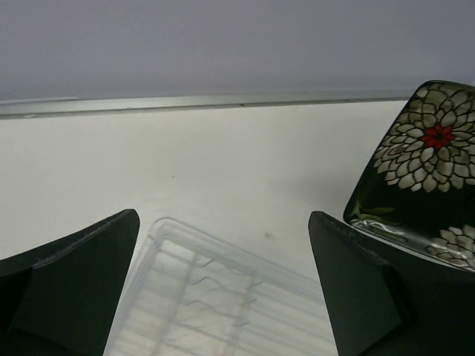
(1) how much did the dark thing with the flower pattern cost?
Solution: i can't tell its price from a photo.
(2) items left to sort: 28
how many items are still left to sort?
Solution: there are 28 items left to sort.
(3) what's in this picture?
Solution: two dark gripper fingers over a white surface, with a pale see-through rack or tray below and a glossy dark item with a white and red flower pattern on the right.
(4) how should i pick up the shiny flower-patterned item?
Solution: grip it gently by the edge
(5) Is the separation between the rack @ (x=215, y=297) and the tool tip below 20cm?
Solution: No
